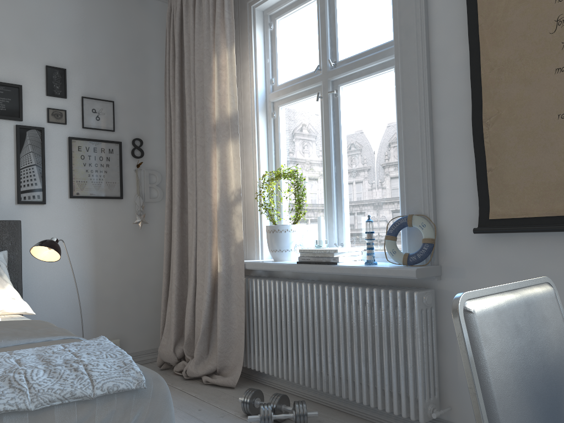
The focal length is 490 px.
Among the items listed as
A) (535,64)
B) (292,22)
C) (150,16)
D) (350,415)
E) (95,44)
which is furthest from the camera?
(150,16)

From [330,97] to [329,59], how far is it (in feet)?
0.68

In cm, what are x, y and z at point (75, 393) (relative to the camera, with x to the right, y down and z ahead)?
(-50, 42, 119)

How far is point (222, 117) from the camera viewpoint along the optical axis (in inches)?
117

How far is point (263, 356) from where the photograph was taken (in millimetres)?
2852

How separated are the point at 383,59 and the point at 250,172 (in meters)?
1.10

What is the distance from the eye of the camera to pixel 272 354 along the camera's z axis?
2843 millimetres

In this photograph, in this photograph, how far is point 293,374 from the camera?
8.70 ft

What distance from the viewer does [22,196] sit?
3.10 metres

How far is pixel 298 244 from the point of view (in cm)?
269

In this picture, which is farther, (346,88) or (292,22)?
(292,22)

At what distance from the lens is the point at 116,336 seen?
3.46m

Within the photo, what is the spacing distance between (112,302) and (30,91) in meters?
1.51

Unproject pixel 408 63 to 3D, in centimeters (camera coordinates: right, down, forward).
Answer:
(57, -71, 220)

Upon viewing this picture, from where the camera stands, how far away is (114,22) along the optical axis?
3552mm

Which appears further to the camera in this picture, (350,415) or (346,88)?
(346,88)

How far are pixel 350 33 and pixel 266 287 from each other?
1477 millimetres

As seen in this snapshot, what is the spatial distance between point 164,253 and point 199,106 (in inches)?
40.8

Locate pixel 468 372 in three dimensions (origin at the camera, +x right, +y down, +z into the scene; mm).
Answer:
(313, 255, 819)

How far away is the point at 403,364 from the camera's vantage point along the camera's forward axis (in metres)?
2.09

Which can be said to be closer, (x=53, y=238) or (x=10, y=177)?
(x=53, y=238)

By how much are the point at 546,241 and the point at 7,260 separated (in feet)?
9.26

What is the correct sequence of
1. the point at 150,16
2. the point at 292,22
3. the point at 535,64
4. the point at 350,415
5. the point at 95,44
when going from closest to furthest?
1. the point at 535,64
2. the point at 350,415
3. the point at 292,22
4. the point at 95,44
5. the point at 150,16
